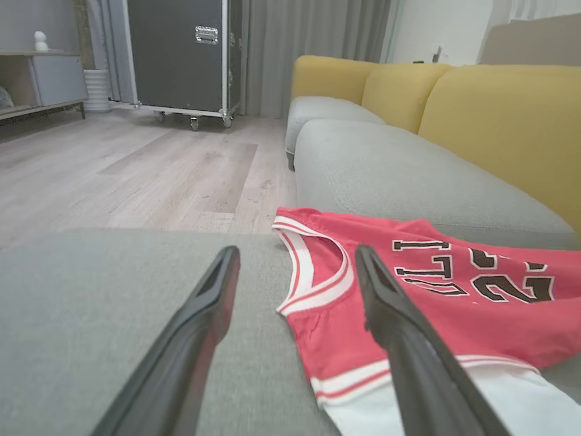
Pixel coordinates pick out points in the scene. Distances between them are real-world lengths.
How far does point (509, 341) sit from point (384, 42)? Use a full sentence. The distance separating point (384, 42) and point (509, 341) is roughly 3553 mm.
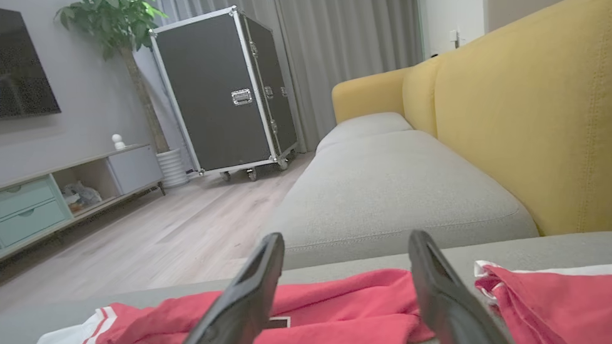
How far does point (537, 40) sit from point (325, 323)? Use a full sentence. The distance separating point (325, 323) and point (537, 40) is roughly 604 mm.
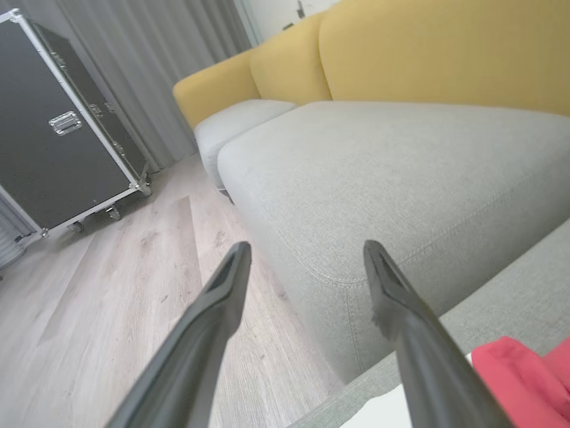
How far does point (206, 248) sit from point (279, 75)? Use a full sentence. The distance separating point (279, 75) and point (206, 248) is roughly 1121 mm.
